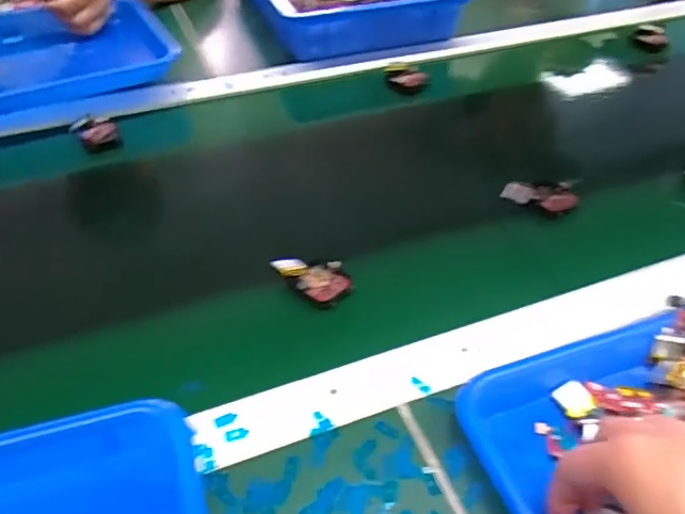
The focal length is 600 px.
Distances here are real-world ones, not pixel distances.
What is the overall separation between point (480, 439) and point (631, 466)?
3.91 inches

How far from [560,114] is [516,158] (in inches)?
12.16

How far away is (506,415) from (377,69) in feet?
1.496

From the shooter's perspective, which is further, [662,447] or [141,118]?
[141,118]

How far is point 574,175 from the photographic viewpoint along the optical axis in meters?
1.136

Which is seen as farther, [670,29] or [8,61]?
[670,29]

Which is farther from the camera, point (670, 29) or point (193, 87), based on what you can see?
point (670, 29)

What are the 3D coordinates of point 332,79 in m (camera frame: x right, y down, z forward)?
(-0.012, -0.209, 0.701)

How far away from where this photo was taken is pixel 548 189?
54.4 centimetres

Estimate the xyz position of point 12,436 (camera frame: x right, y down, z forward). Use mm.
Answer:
(-184, 100, 332)

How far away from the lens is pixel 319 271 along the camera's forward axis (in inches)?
18.36

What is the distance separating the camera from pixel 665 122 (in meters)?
1.261

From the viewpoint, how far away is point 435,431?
1.232 ft

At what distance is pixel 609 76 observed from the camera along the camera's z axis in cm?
143.1

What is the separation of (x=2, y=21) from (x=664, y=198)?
0.766 m

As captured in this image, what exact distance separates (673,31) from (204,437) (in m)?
1.237

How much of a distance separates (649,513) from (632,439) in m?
0.032

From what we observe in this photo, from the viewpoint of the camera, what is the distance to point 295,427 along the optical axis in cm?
37.1

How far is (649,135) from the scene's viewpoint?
1283mm

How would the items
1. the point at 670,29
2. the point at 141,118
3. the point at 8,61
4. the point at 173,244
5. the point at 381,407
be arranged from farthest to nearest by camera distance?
the point at 173,244 → the point at 670,29 → the point at 8,61 → the point at 141,118 → the point at 381,407

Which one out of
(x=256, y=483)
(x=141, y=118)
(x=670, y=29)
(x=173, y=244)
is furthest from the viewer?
(x=173, y=244)

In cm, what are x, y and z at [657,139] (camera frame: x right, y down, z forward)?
(67.7, -25.3, 127.9)

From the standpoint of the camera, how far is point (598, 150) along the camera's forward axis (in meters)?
1.344
